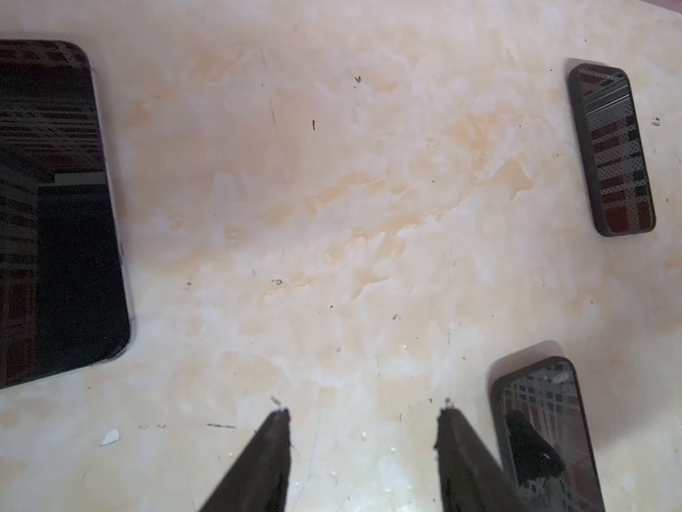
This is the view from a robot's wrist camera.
If the large phone at [11, 212] is towed to the right on screen, is it being pulled toward the cased phone at [612, 149]? yes
Counting the cased phone at [612, 149] and the large phone at [11, 212], how many lie further right in the image than the large phone at [11, 212]: one or none? one
First claim: the cased phone at [612, 149] is not nearer the camera than the large phone at [11, 212]. Second claim: the large phone at [11, 212] is not nearer the camera than the cased phone at [612, 149]. Which is accurate, the second claim or the first claim? the first claim
For a time-of-flight sensor at the lens, would the large phone at [11, 212] or the cased phone at [612, 149] return its echo earlier? Answer the large phone at [11, 212] or the cased phone at [612, 149]. the large phone
